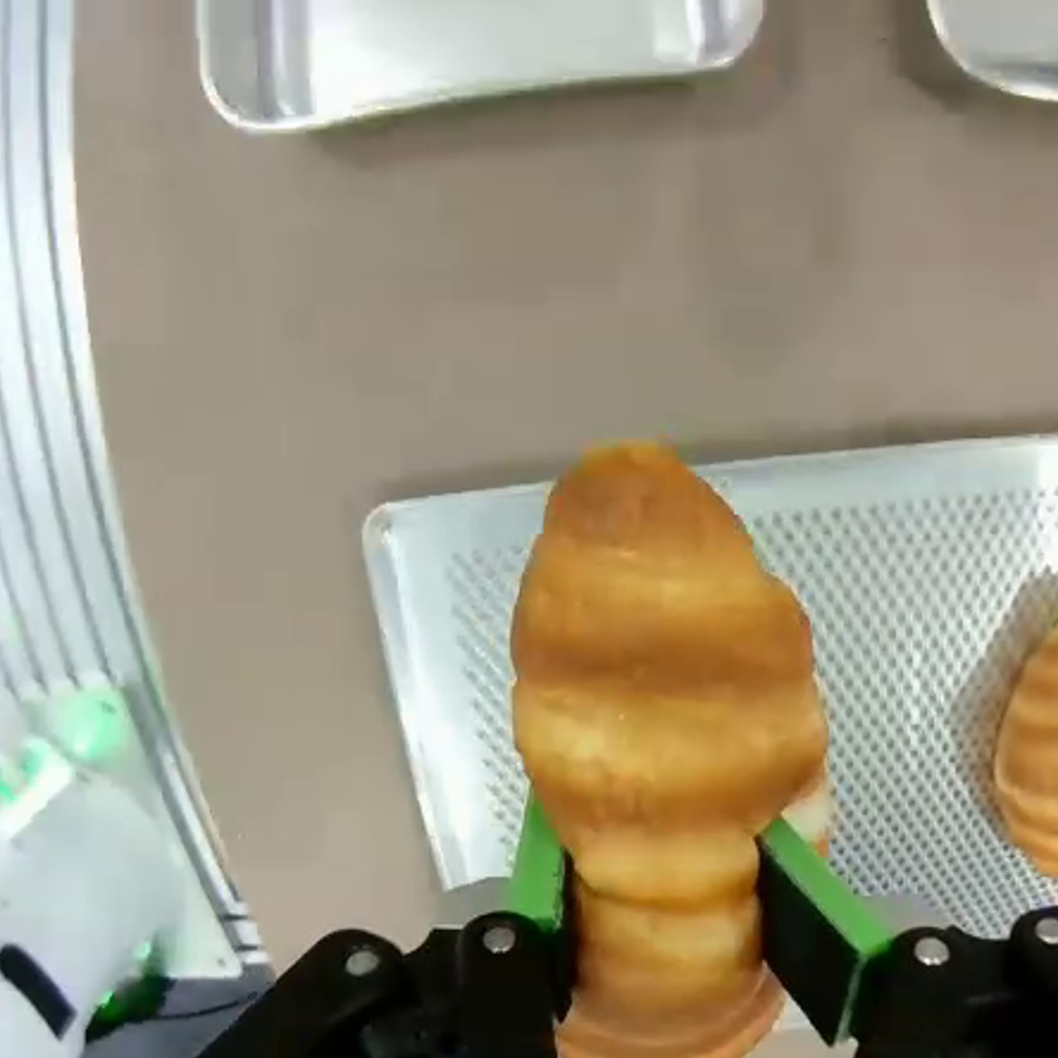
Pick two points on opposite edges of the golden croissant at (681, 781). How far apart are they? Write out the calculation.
Real size ≈ 4.1 cm
Endpoints: (541, 801), (822, 762)
Size in the image = √((822 − 541)² + (801 − 762)²) = 284 px
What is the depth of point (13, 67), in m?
0.343
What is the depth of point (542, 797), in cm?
12.0
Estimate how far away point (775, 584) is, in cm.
12.3
